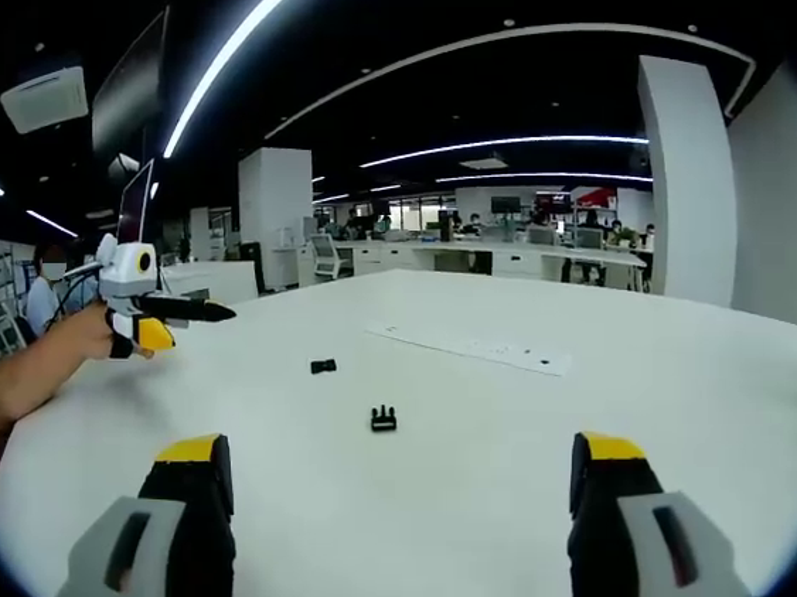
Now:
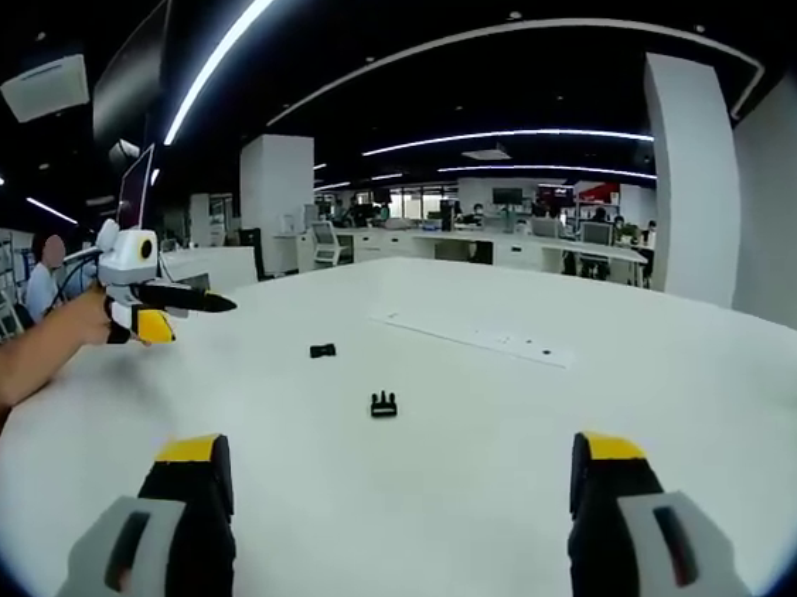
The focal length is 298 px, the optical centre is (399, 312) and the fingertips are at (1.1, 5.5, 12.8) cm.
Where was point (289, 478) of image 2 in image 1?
[288, 490]
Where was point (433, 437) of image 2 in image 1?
[432, 450]
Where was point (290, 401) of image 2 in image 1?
[291, 415]
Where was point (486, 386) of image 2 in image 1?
[484, 398]
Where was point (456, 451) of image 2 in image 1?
[454, 463]
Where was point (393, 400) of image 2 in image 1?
[393, 414]
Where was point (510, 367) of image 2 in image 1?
[508, 377]
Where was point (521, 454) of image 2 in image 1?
[518, 464]
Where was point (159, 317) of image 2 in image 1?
[160, 326]
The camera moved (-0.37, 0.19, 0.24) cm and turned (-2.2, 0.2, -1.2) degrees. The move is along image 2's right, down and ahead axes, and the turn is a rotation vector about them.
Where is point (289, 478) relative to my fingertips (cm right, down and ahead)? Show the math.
Same point in image 1: (288, 490)
Lens distortion: too large to triangulate
Estimated depth ≈ 15.5 cm
Right of the camera ≈ -6.8 cm
Down from the camera ≈ 10.4 cm
From the fingertips = (right, down, depth) − fingertips = (-6.8, 10.4, 15.5) − (1.1, 5.5, 12.8) = (-7.9, 4.9, 2.7) cm
Between the fingers? no
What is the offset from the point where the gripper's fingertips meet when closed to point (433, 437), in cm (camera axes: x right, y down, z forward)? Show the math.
Same point in image 1: (432, 450)
Lens distortion: small
Without the rotation = (432, 450) rotated by (2.2, -0.2, 1.2) degrees = (428, 437)
Shift in x = 428 − 433 = -5 px, too small to triangulate
Estimated depth ≈ 19.5 cm
Right of the camera ≈ 2.4 cm
Down from the camera ≈ 8.8 cm
From the fingertips = (right, down, depth) − fingertips = (2.4, 8.8, 19.5) − (1.1, 5.5, 12.8) = (1.3, 3.3, 6.7) cm
Between the fingers? no
